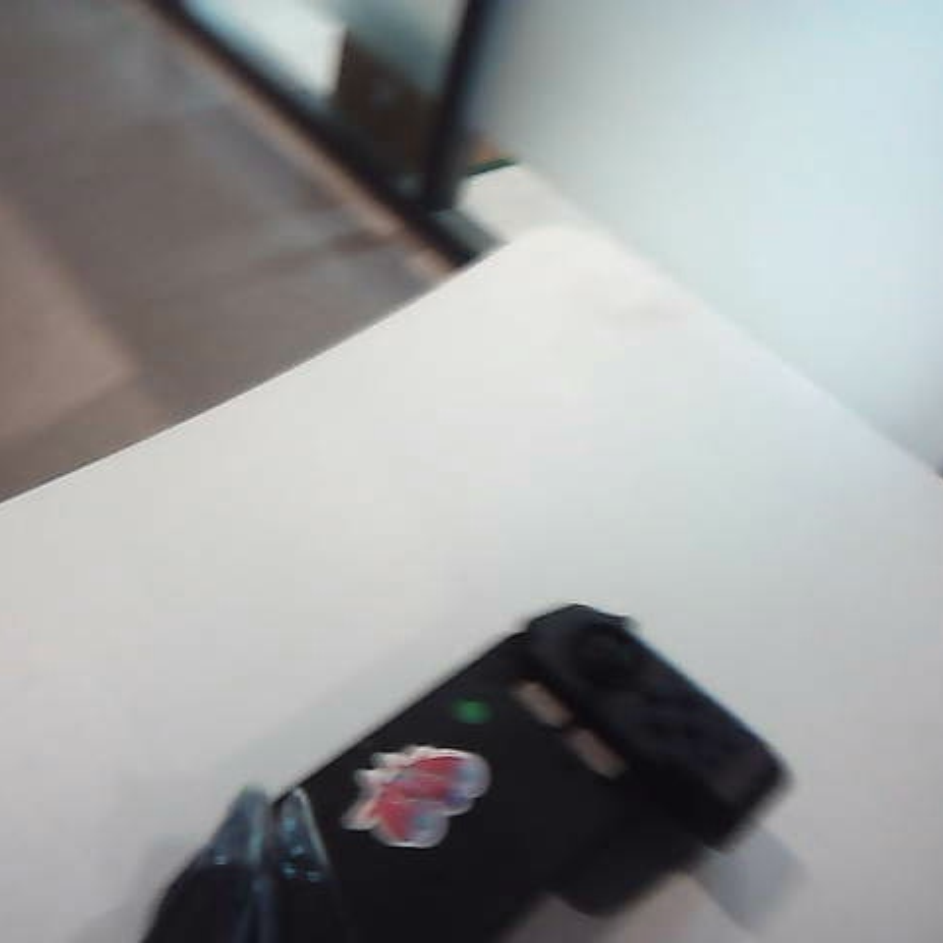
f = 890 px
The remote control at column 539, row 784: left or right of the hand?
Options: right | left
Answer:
right
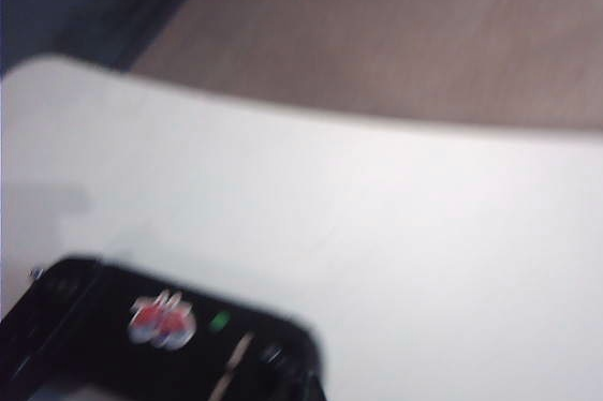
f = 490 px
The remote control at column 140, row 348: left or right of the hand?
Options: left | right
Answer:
left
